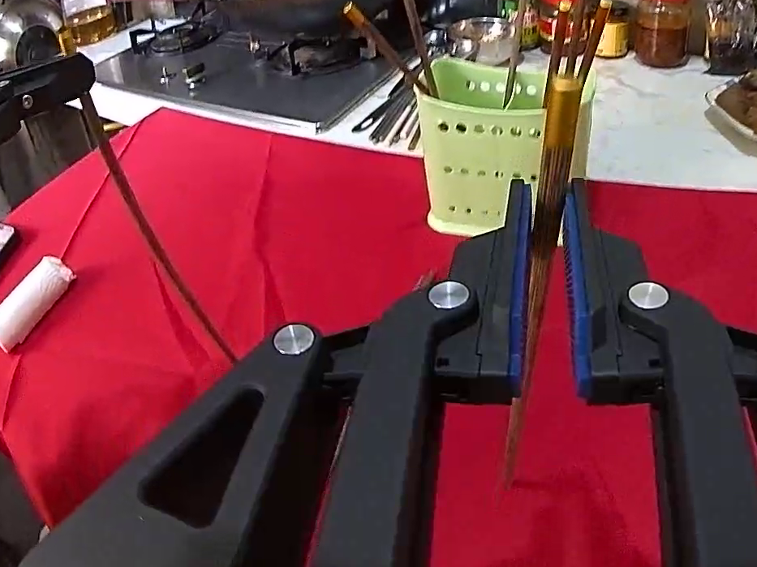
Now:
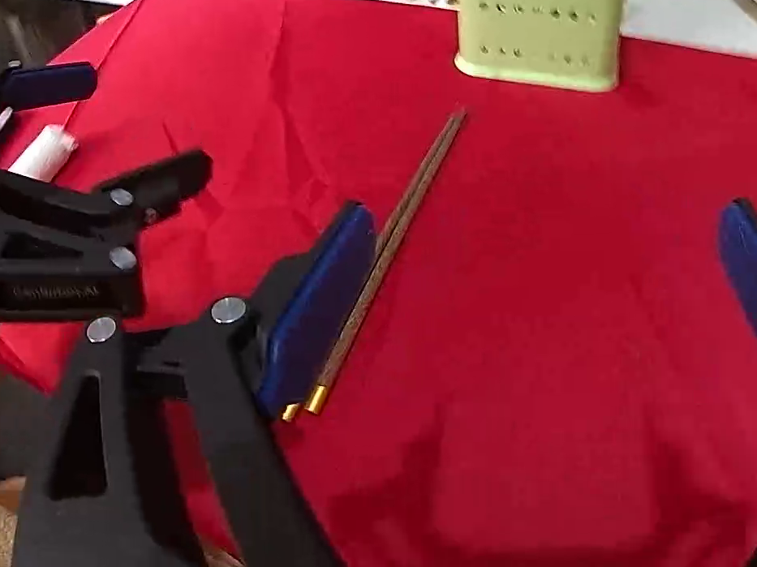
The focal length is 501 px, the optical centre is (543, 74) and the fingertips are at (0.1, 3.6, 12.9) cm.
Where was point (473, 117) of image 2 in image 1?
[442, 277]
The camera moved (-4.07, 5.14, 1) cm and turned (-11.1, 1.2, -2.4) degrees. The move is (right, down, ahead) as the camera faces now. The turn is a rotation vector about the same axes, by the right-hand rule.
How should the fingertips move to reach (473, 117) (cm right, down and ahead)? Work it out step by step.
Same point in image 1: (442, 277)
Lens distortion: too large to triangulate
Depth by eye: about 38.6 cm
Right of the camera = (x - centre x) * depth / focal length = (473 - 543) * 38.6 / 501 = -5.4 cm
Down from the camera = (y - centre y) * depth / focal length = (117 - 74) * 38.6 / 501 = 3.3 cm
Offset = (right, down, depth) - fingertips = (-5.4, 3.3, 38.6) - (0.1, 3.6, 12.9) = (-5.5, -0.3, 25.7) cm
If I closed now, would that point be between the fingertips? no
